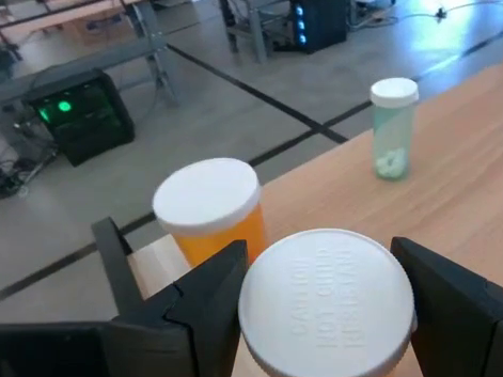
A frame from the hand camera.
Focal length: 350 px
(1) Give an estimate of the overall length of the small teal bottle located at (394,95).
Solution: It's 2.5 inches long.
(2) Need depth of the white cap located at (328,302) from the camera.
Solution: 3.2 inches, roughly.
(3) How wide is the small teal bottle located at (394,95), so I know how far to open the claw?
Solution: Approximately 0.9 inches.
